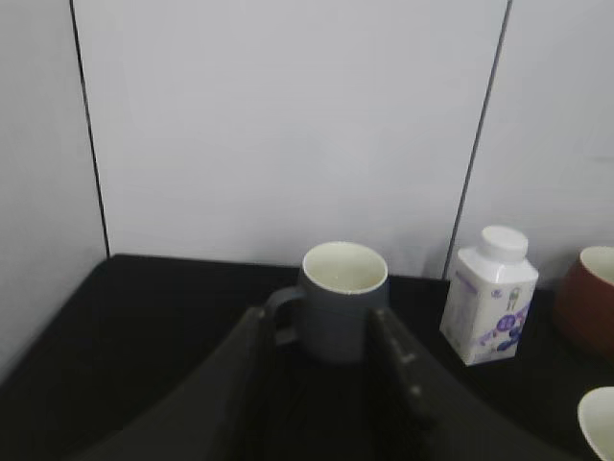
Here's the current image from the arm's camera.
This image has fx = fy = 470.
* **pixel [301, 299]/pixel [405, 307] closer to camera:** pixel [301, 299]
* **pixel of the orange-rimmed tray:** no orange-rimmed tray in view
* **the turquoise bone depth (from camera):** no turquoise bone visible
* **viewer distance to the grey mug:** 40 centimetres
